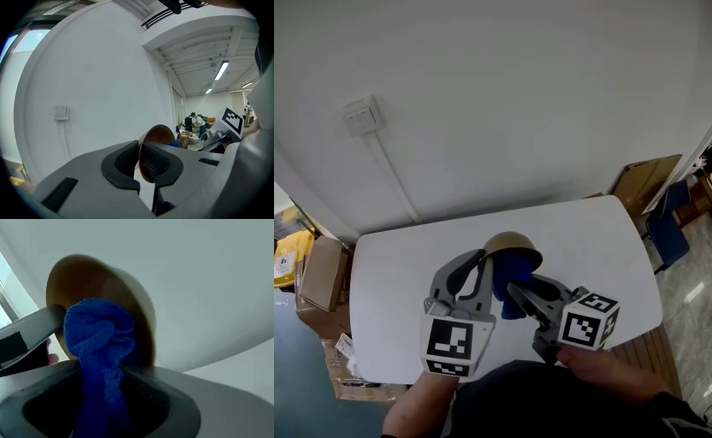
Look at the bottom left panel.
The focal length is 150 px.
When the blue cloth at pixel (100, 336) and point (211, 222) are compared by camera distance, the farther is point (211, 222).
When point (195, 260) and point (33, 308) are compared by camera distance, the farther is point (33, 308).
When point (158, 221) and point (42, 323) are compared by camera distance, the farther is point (158, 221).
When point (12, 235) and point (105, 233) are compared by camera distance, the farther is point (12, 235).
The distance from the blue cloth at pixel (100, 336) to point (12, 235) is 35.2 inches.
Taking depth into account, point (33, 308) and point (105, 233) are 46.0 inches apart.
